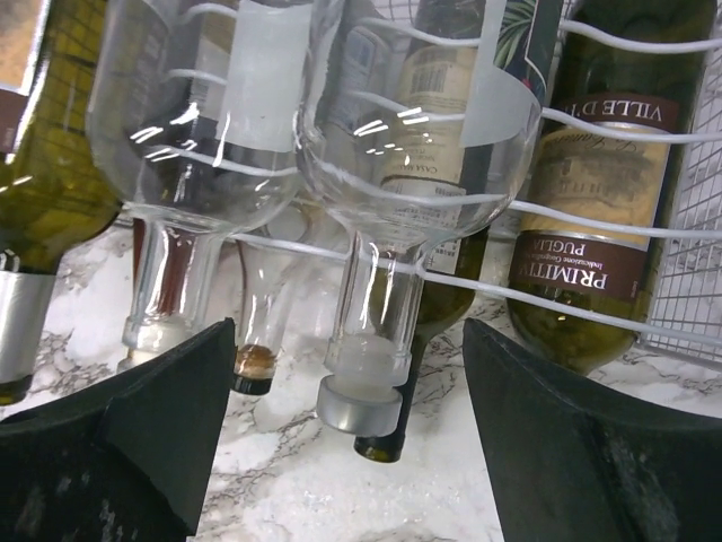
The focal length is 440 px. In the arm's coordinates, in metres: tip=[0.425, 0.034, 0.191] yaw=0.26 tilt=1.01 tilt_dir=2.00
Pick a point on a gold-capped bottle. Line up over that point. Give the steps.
Gold-capped bottle: at (588, 175)
Where the gripper would land: (362, 331)
Gap right in the image ≈ 0.098 m
Gap up in the image ≈ 0.076 m
Image right, in the arm's axes = (cos(yaw), sin(yaw)) = (cos(0.26), sin(0.26)) = (0.966, 0.257)
Image up, in the arm's axes = (-sin(yaw), cos(yaw)) = (-0.257, 0.966)
Move = gap right × image right + gap up × image up = 0.098 × (0.966, 0.257) + 0.076 × (-0.257, 0.966) = (0.075, 0.099) m
Goal = tip + move = (0.425, 0.034) + (0.075, 0.099) = (0.500, 0.133) m
Length of the move = √(0.075² + 0.099²) = 0.124 m
Lined up before the move (within 0.02 m)? 0.124 ≥ 0.02, so no
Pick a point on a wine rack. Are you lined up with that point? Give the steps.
Wine rack: at (693, 294)
Where the gripper would land: (362, 331)
Gap right in the image ≈ 0.172 m
Gap up in the image ≈ 0.019 m
Image right, in the arm's axes = (cos(yaw), sin(yaw)) = (cos(0.26), sin(0.26)) = (0.966, 0.257)
Image up, in the arm's axes = (-sin(yaw), cos(yaw)) = (-0.257, 0.966)
Move = gap right × image right + gap up × image up = 0.172 × (0.966, 0.257) + 0.019 × (-0.257, 0.966) = (0.161, 0.063) m
Goal = tip + move = (0.425, 0.034) + (0.161, 0.063) = (0.586, 0.097) m
Length of the move = √(0.161² + 0.063²) = 0.173 m
Lined up (within 0.02 m)? 0.173 ≥ 0.02, so no
